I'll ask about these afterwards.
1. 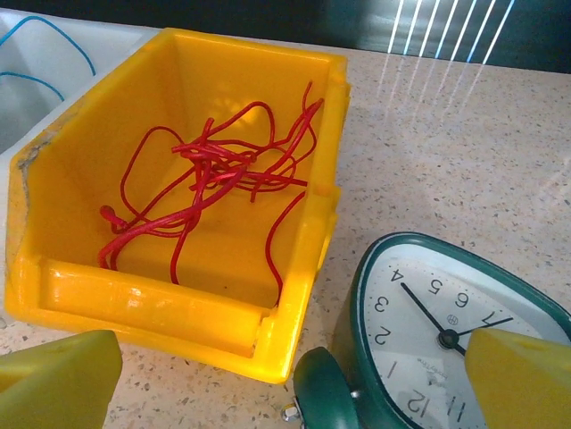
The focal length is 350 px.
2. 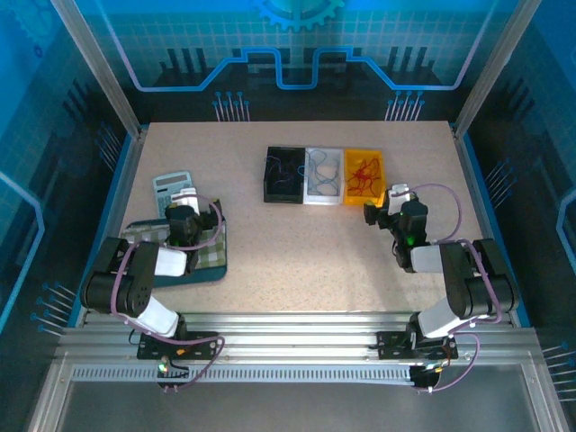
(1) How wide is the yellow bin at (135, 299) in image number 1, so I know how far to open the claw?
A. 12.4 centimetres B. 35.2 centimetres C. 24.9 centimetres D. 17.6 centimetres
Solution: A
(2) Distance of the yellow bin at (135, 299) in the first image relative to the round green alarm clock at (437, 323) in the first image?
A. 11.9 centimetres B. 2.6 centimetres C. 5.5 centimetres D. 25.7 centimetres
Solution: A
